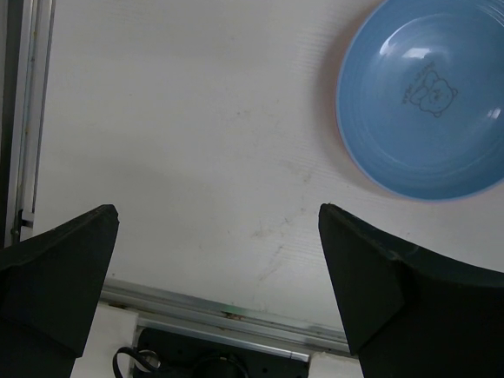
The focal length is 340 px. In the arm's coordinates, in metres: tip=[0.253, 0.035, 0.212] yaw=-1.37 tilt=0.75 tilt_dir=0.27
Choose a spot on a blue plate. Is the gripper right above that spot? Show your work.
Blue plate: at (420, 96)
Going straight down, the gripper lands at: (235, 161)
Offset right in the image ≈ 0.173 m
Offset up in the image ≈ 0.064 m
Image right, in the arm's axes = (cos(yaw), sin(yaw)) = (cos(-1.37), sin(-1.37)) = (0.199, -0.980)
Image up, in the arm's axes = (-sin(yaw), cos(yaw)) = (0.980, 0.199)
Move = offset right × image right + offset up × image up = 0.173 × (0.199, -0.980) + 0.064 × (0.980, 0.199) = (0.097, -0.157) m
Goal = tip + move = (0.253, 0.035) + (0.097, -0.157) = (0.350, -0.122) m
Distance to move = √(0.097² + (-0.157)²) = 0.185 m
Lined up (within 0.02 m)? 0.185 ≥ 0.02, so no
